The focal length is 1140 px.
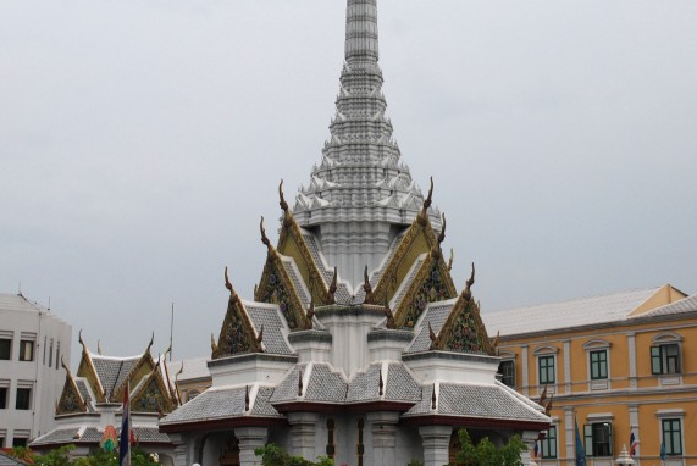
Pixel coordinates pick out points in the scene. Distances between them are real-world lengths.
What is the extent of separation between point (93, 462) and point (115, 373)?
16.5 meters

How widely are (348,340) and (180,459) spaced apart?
6.23 metres

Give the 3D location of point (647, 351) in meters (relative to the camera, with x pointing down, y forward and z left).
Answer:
(5.35, 51.26, -13.44)

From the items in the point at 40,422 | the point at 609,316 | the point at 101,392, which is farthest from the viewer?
the point at 40,422

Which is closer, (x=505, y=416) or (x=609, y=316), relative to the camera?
(x=505, y=416)

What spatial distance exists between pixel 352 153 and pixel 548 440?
79.2ft

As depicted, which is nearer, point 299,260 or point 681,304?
point 299,260

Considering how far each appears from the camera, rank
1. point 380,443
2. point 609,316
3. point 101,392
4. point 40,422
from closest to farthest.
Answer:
point 380,443, point 101,392, point 609,316, point 40,422

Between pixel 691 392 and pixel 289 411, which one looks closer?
pixel 289 411

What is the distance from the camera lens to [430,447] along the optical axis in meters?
30.3

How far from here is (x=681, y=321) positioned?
1978 inches

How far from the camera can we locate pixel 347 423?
31700mm

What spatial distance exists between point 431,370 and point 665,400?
73.3 ft

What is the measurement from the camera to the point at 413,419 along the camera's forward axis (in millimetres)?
30248

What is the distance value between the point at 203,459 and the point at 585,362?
2555cm

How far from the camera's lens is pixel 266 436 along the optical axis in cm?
3152

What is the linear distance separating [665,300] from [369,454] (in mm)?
28051

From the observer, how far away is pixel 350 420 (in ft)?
104

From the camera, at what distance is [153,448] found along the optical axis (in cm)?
4376

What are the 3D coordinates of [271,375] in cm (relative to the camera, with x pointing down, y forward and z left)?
(400, 3238, 216)

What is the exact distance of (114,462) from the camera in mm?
28125

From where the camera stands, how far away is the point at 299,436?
30.8 m

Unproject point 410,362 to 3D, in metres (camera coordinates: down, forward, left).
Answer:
(3.61, 31.85, -1.73)
